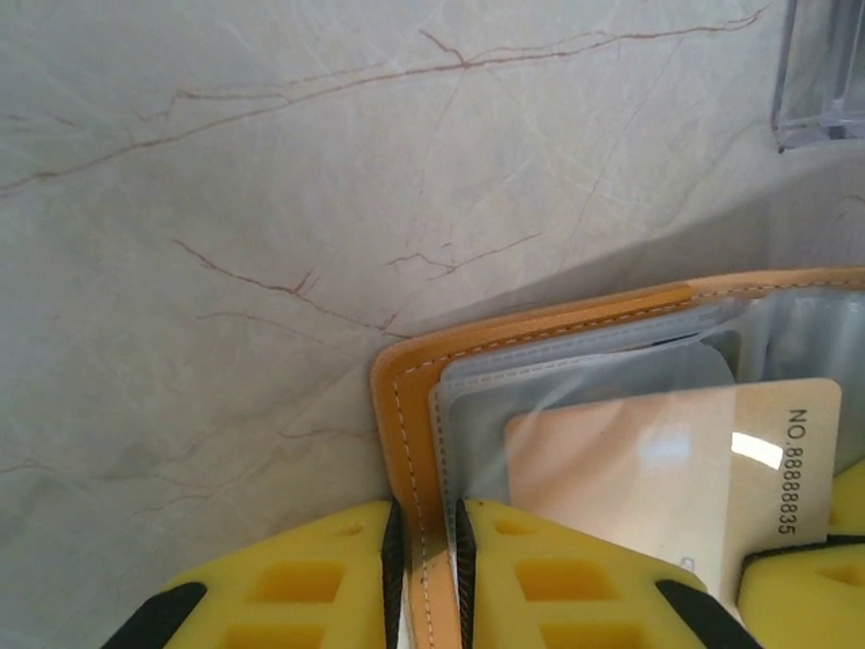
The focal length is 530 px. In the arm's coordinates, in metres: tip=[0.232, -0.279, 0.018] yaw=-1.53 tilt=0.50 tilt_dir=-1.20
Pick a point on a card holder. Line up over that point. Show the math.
Card holder: pixel (402, 407)
Going straight down, the gripper lands at: (429, 527)
Error right in the image: about -0.005 m
Error up in the image: about 0.024 m
Image right, in the arm's axes = (cos(yaw), sin(yaw)) = (cos(-1.53), sin(-1.53)) = (0.041, -0.999)
Image up, in the arm's axes = (-sin(yaw), cos(yaw)) = (0.999, 0.041)
Move = error right * image right + error up * image up = -0.005 * (0.041, -0.999) + 0.024 * (0.999, 0.041) = (0.024, 0.006) m
Target = tip + move = (0.232, -0.279) + (0.024, 0.006) = (0.256, -0.273) m
Length of the move = sqrt(0.024^2 + 0.006^2) = 0.025 m
Lined up before moving (within 0.02 m)? 0.025 >= 0.02, so no
